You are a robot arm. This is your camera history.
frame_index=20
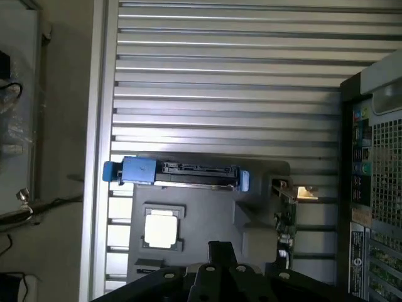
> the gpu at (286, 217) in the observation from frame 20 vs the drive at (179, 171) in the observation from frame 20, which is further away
the gpu
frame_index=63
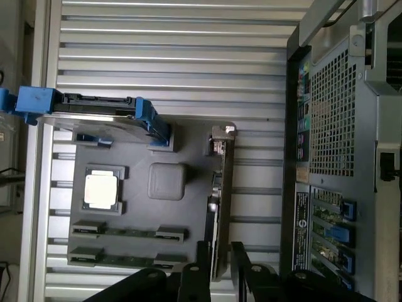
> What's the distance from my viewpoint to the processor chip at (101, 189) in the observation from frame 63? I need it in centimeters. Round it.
It's 32 cm away.
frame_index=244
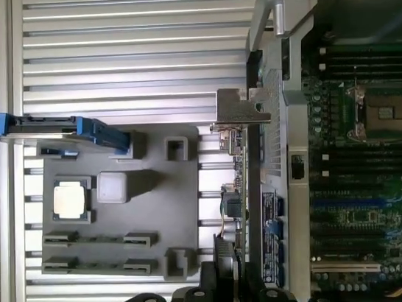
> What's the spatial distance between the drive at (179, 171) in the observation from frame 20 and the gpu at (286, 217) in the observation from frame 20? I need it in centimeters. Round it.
About 16 cm apart.
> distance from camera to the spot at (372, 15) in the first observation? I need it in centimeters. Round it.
Close to 35 cm.
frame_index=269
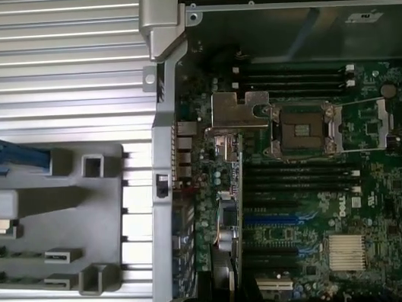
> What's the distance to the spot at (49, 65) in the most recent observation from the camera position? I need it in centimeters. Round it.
That's 45 cm.
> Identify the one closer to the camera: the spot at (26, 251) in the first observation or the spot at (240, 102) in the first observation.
The spot at (240, 102) in the first observation is closest.
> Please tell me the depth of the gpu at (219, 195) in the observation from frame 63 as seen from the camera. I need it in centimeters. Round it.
Maybe 26 cm.
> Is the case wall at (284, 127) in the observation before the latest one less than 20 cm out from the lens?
No
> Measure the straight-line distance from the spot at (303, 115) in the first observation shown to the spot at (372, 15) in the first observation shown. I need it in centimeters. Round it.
Roughly 18 cm in a straight line.
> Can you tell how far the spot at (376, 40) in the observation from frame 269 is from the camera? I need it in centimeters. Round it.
The depth is 35 cm.
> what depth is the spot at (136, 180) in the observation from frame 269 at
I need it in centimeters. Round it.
Looks like 42 cm.
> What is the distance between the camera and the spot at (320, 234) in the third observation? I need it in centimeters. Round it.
Maybe 37 cm.
